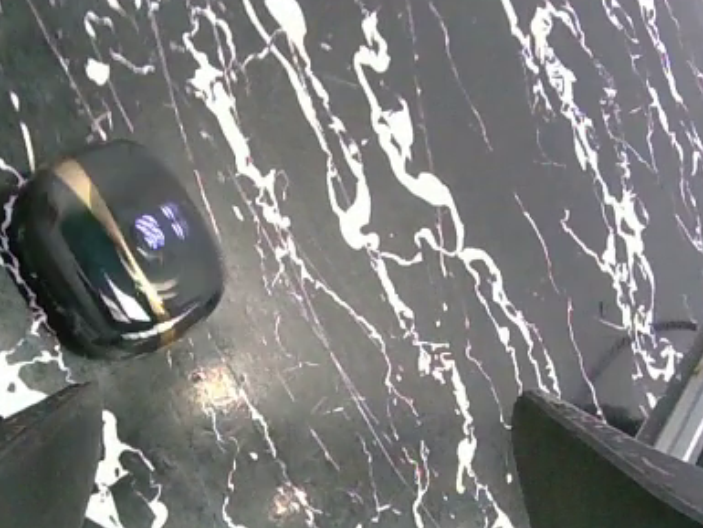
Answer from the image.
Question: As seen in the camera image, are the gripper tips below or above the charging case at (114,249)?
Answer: below

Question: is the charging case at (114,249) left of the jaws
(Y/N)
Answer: Y

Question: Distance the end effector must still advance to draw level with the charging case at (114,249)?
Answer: approx. 0.038 meters

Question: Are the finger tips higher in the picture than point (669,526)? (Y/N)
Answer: Y

